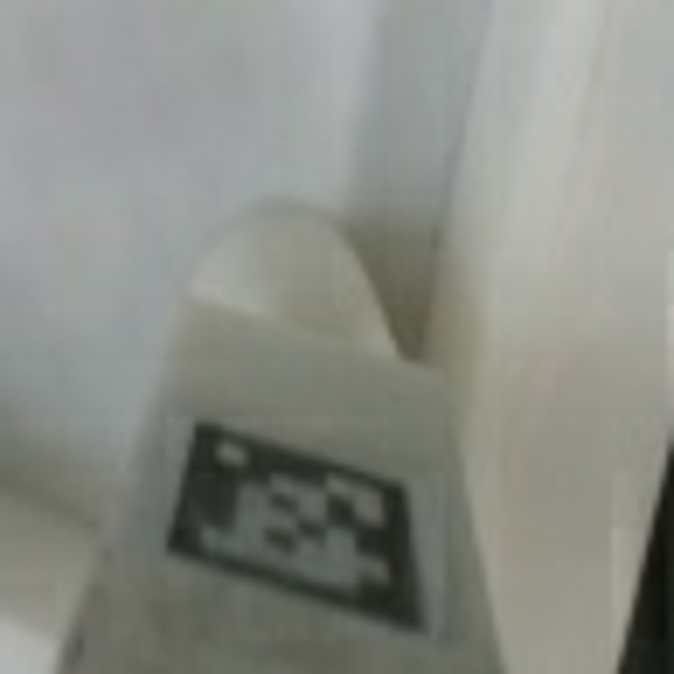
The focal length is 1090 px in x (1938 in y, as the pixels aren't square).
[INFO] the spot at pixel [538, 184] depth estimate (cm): 14
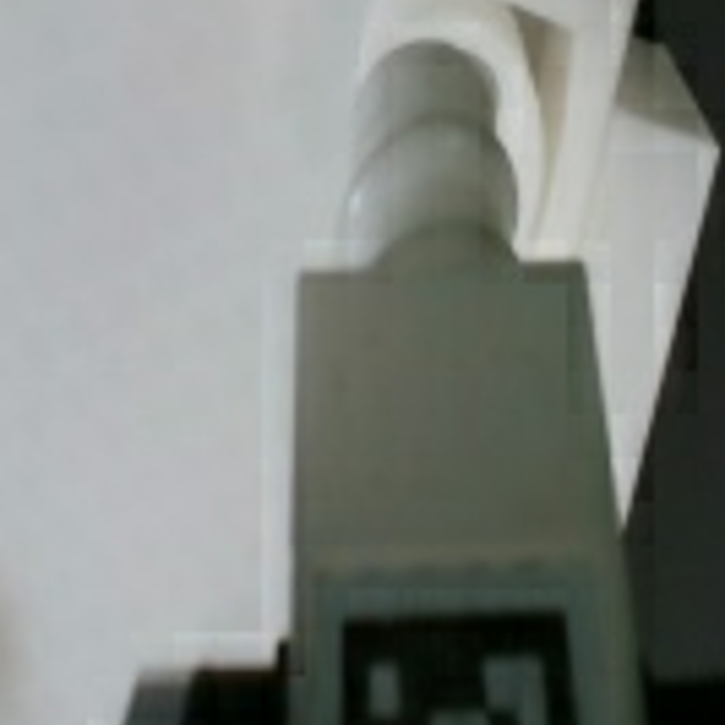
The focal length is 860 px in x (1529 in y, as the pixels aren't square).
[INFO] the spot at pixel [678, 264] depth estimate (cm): 15
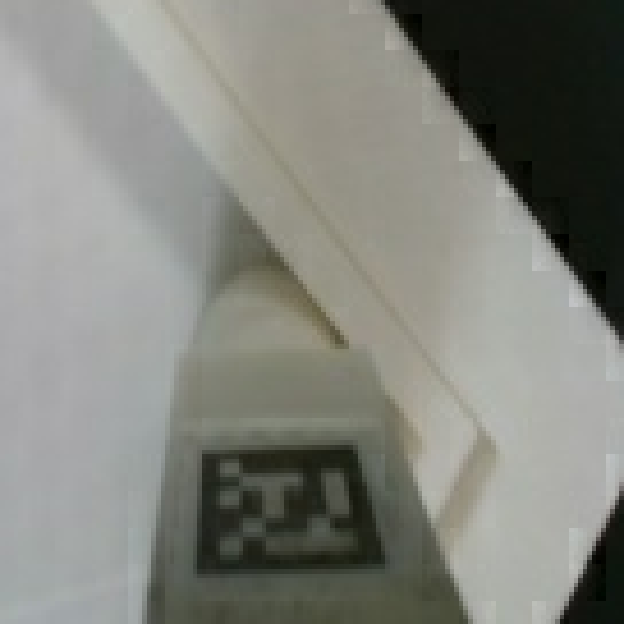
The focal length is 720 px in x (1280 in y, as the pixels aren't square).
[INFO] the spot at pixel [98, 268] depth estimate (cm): 14
